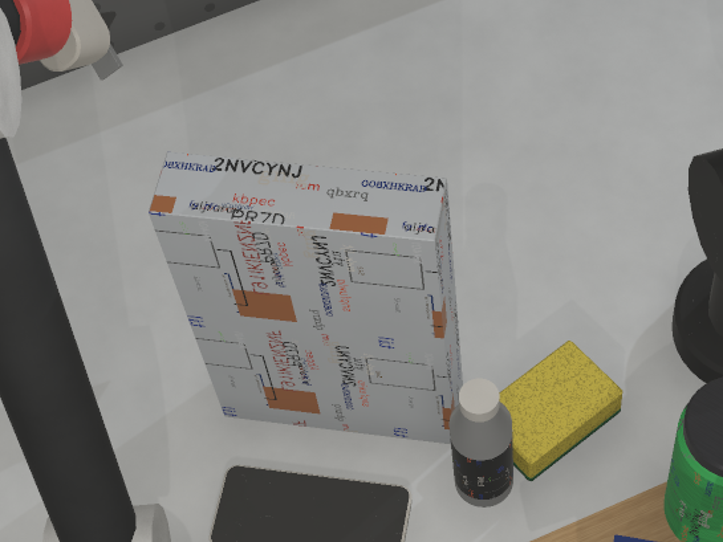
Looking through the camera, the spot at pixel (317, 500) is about 1216 millimetres away.
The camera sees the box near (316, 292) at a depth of 1072 millimetres.
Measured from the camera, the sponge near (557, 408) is 1209 millimetres away.
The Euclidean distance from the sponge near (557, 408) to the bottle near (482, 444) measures 116 millimetres.
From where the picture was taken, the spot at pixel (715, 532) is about 1119 millimetres away.
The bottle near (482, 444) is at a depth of 1118 millimetres.
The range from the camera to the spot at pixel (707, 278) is 1265 millimetres.
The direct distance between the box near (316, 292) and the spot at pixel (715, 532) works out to 355 millimetres.
